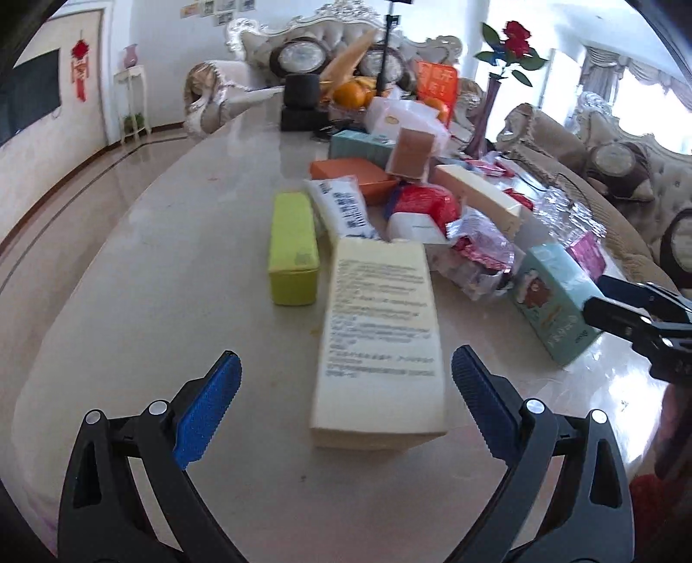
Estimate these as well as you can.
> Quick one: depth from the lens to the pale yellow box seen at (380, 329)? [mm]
99 millimetres
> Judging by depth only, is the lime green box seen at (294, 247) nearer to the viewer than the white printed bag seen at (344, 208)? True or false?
true
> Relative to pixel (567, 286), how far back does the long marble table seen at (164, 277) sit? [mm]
27 millimetres
